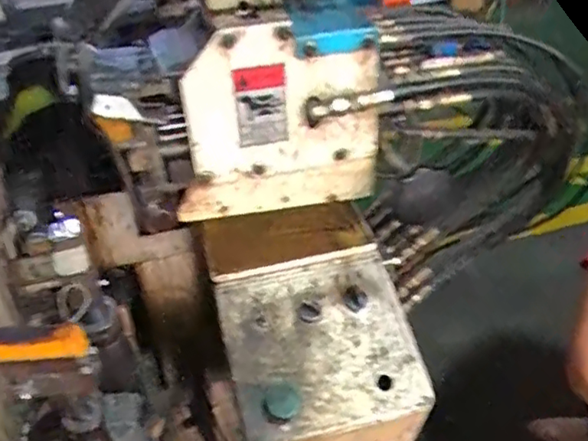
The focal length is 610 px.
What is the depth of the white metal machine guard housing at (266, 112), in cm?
65.0
